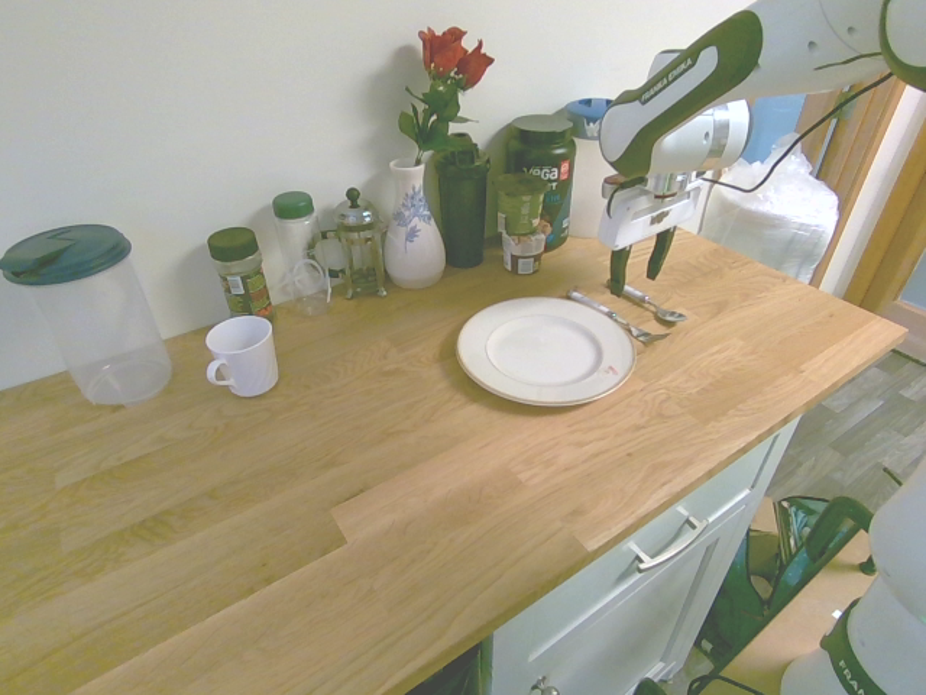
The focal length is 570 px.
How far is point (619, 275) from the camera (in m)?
0.883
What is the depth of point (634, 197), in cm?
79.0
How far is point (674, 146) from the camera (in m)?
0.659
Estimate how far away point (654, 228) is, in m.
0.855
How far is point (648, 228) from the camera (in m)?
0.846
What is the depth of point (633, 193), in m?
0.799
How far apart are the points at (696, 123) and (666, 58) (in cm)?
12.2
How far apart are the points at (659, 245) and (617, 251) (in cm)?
10.3
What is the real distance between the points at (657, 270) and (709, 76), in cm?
43.7
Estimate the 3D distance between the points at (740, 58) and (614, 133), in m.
0.182
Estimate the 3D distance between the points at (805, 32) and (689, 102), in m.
0.112
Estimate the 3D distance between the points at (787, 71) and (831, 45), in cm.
3.8
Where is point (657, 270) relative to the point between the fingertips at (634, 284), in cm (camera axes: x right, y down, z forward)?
3.9, -2.4, 0.2
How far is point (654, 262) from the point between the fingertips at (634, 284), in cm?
4.9
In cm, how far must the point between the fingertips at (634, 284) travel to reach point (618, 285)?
5.3
